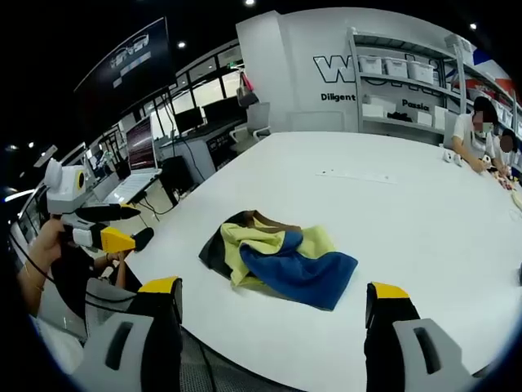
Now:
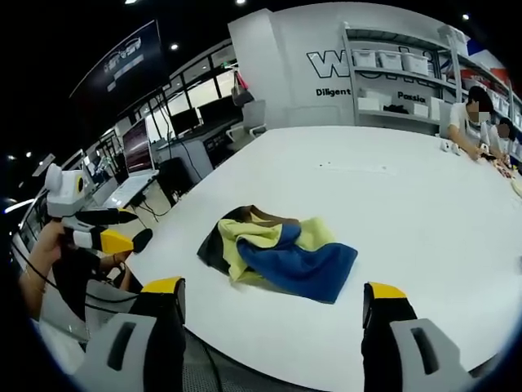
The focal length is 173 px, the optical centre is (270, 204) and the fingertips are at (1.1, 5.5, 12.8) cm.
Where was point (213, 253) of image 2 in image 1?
[214, 256]
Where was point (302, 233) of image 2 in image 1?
[303, 240]
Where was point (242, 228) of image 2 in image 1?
[245, 233]
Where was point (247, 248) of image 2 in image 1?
[250, 254]
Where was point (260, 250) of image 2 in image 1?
[263, 256]
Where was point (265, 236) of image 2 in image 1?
[267, 242]
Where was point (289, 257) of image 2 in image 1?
[291, 264]
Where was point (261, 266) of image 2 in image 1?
[262, 272]
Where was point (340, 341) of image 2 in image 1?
[340, 346]
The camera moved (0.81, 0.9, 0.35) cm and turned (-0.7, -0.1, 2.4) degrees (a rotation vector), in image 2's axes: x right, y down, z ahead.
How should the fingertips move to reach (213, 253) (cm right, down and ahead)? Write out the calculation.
In image 1: (214, 256)
Lens distortion: small
Corrected for the turn = (214, 256) rotated by (0.7, 0.1, -2.4) degrees = (217, 256)
Shift in x = 217 - 213 = 4 px, too small to triangulate
Estimated depth ~ 34.9 cm
Right of the camera ~ -12.5 cm
Down from the camera ~ 10.7 cm
Offset = (right, down, depth) - fingertips = (-12.5, 10.7, 34.9) - (1.1, 5.5, 12.8) = (-13.6, 5.2, 22.1) cm
Would closing now pinch that exact spot? no
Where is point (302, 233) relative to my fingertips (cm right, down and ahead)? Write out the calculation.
In image 1: (303, 240)
Lens distortion: small
Corrected for the turn = (303, 240) rotated by (0.7, 0.1, -2.4) degrees = (305, 236)
Shift in x = 305 - 302 = 3 px, too small to triangulate
Estimated depth ~ 35.1 cm
Right of the camera = (x - centre x) * depth / focal length = (302 - 270) * 35.1 / 173 = 6.5 cm
Down from the camera = (y - centre y) * depth / focal length = (233 - 204) * 35.1 / 173 = 5.9 cm
Offset = (right, down, depth) - fingertips = (6.5, 5.9, 35.1) - (1.1, 5.5, 12.8) = (5.4, 0.4, 22.3) cm
Would closing now pinch that exact spot? no
